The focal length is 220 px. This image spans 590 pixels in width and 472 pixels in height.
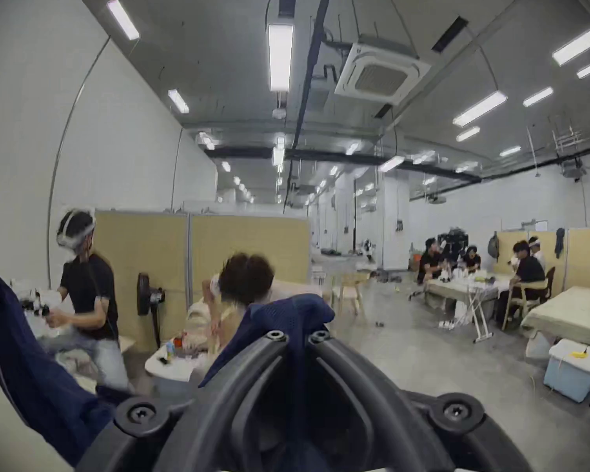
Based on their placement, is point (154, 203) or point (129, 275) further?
point (154, 203)

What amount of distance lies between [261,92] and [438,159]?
22.930 ft

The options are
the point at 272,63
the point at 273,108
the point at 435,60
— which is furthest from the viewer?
the point at 273,108

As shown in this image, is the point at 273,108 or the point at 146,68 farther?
the point at 273,108

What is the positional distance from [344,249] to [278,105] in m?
5.21

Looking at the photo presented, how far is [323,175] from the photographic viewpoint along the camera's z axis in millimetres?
7588

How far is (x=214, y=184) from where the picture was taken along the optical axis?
5712 mm

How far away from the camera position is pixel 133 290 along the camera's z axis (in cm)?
154.9

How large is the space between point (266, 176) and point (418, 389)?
23.124ft

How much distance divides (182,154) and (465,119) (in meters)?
5.21

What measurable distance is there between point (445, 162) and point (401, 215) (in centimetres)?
322.1

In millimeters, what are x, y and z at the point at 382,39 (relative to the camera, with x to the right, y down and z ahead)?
(1044, -2333, 1834)

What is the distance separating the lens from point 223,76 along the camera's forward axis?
15.228 ft

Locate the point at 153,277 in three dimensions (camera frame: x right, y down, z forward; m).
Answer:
(-1.185, 0.353, 1.610)

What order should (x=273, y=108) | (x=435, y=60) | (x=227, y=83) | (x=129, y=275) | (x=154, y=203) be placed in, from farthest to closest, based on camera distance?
1. (x=273, y=108)
2. (x=227, y=83)
3. (x=435, y=60)
4. (x=154, y=203)
5. (x=129, y=275)

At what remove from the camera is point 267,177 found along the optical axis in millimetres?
7297

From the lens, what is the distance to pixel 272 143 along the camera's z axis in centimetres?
653.5

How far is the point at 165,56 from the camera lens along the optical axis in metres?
3.54

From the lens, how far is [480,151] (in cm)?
679.4

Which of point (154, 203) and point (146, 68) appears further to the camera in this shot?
point (146, 68)

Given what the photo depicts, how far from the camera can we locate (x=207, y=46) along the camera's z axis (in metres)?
3.51

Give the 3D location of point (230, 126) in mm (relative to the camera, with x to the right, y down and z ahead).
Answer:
(-2237, -3753, 6920)

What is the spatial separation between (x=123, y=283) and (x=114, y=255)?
0.856 feet
